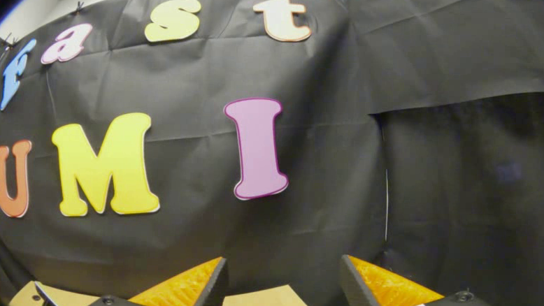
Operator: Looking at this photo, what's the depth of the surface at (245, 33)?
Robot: 69.4 centimeters.
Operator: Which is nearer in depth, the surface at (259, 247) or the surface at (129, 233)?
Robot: The surface at (129, 233).
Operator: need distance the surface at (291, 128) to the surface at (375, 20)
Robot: 59.3 centimeters.
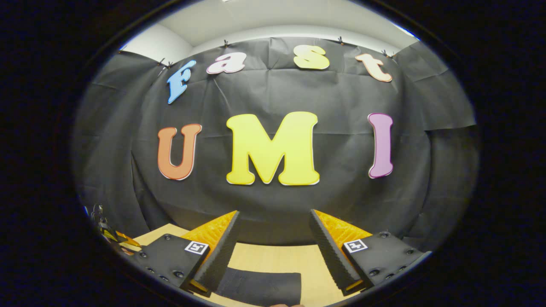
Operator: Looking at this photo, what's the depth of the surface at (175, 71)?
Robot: 57.9 centimeters.
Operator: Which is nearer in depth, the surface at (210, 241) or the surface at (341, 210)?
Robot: The surface at (210, 241).
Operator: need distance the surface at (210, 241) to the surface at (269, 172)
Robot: 42.8 centimeters.
